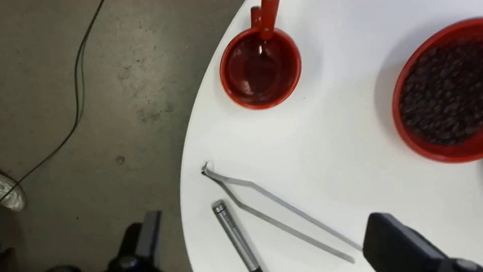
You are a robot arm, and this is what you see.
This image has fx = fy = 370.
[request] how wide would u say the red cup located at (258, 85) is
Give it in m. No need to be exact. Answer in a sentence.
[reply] The estimated width of the red cup located at (258, 85) is 0.09 meters.
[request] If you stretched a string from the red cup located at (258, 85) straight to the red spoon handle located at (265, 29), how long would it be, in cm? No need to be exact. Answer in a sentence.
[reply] The direct distance between the red cup located at (258, 85) and the red spoon handle located at (265, 29) works out to 9 centimeters.
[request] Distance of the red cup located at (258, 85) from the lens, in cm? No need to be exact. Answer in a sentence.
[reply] The estimated depth of the red cup located at (258, 85) from the camera is 47 centimeters.
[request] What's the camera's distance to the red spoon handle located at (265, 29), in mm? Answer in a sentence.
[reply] The depth of the red spoon handle located at (265, 29) is 393 millimeters.
